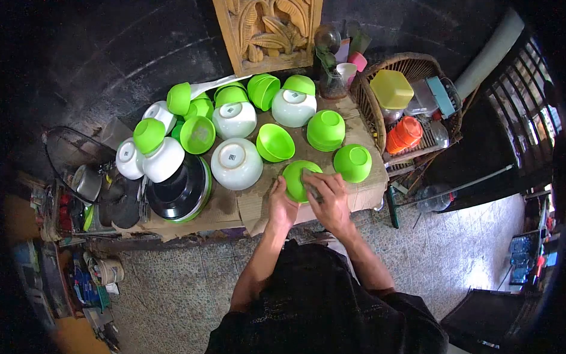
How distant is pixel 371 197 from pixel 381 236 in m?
1.103

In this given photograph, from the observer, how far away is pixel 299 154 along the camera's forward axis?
0.531 m

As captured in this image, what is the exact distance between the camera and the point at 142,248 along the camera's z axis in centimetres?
128.6

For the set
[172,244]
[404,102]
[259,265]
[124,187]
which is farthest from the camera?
[172,244]

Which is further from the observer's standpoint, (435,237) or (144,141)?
(435,237)

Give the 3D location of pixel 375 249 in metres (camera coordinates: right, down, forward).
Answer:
(0.782, 0.618, 1.335)

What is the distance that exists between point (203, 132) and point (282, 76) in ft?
1.049

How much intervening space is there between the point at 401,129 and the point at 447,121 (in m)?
0.703

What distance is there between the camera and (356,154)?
45.6 cm

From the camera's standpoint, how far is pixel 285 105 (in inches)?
21.52

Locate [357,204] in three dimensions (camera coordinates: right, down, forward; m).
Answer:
(0.230, 0.086, 0.537)

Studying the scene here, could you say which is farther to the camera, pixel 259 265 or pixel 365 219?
pixel 365 219

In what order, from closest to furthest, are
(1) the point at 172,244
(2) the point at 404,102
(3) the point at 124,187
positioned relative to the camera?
(3) the point at 124,187 < (2) the point at 404,102 < (1) the point at 172,244

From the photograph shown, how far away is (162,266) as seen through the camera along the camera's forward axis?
1299mm

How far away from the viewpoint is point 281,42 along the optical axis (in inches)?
16.04

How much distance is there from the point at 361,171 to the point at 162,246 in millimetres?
1671

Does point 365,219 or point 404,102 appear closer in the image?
point 404,102

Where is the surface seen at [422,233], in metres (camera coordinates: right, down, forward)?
(1.356, 0.548, 1.345)

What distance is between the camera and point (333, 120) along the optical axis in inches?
18.30

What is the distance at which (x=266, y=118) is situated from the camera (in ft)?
1.857

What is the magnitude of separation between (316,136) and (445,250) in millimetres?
2078

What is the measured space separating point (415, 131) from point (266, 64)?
516 mm

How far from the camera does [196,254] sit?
1.328 m
